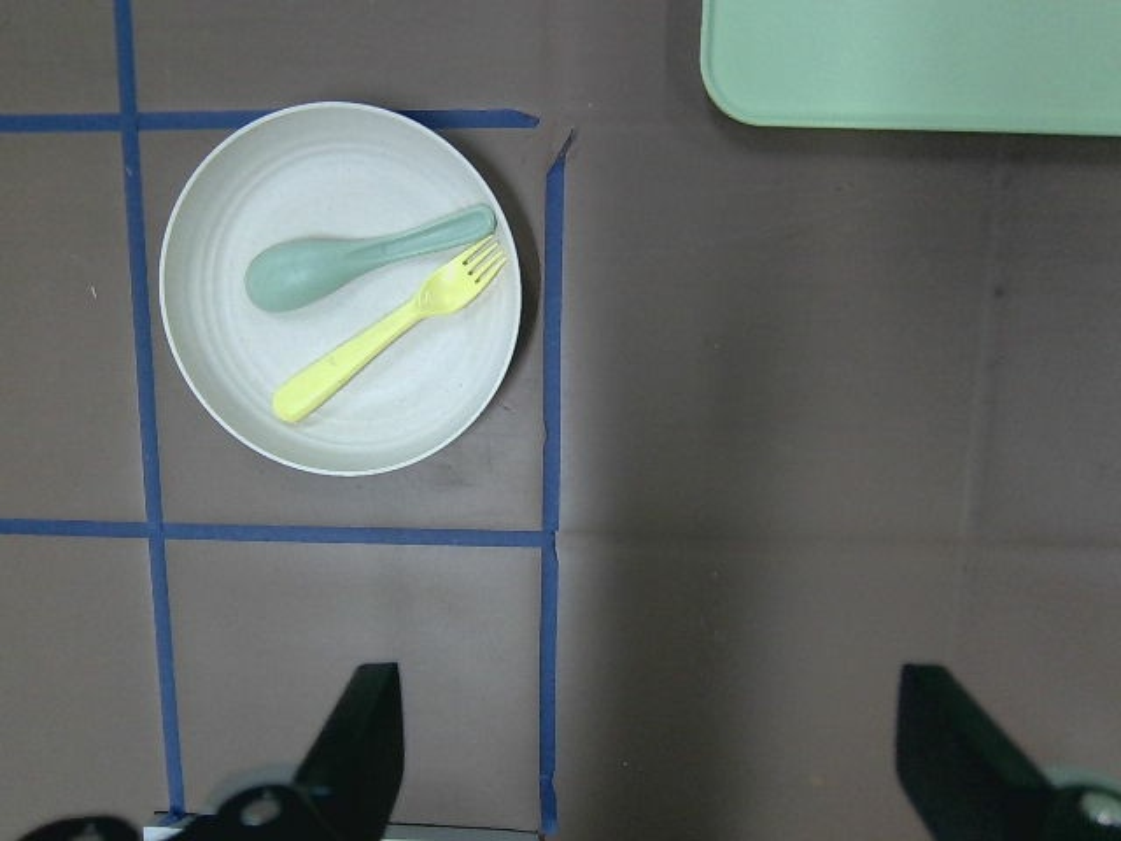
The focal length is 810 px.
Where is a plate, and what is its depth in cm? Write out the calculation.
Pixel: (321, 167)
Edges: (339, 102), (339, 473)
Apparent size = 473 − 102 = 371 px
True size ≈ 20.4 cm
Depth = focal length × true size / apparent size = 810 × 20.4 / 371 = 44.5 cm
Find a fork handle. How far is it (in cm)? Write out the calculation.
Pixel: (317, 384)
Edges: (275, 414), (418, 310)
Apparent size = √((418 − 275)² + (414 − 310)²) = 177 px
True size ≈ 10.4 cm
Depth = focal length × true size / apparent size = 810 × 10.4 / 177 = 47.6 cm
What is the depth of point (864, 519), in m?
0.468
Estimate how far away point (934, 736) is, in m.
0.131
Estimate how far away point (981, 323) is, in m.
0.449
